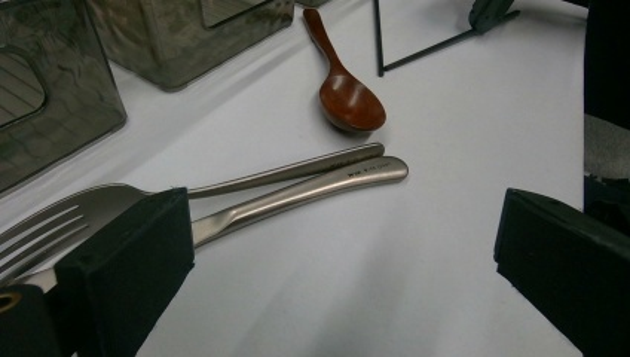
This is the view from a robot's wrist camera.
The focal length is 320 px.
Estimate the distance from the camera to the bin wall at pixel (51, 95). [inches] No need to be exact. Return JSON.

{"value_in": 6}

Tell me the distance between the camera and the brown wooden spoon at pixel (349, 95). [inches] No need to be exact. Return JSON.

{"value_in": 8}

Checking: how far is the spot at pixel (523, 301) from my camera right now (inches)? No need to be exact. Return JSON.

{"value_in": 6}

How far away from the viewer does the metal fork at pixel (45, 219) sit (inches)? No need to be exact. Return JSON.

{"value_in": 5}

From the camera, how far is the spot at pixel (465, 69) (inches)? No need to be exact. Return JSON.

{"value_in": 11}

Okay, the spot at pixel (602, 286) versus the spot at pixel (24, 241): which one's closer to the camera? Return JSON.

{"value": "spot at pixel (602, 286)"}

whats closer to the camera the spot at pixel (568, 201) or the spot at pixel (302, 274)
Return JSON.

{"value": "spot at pixel (302, 274)"}

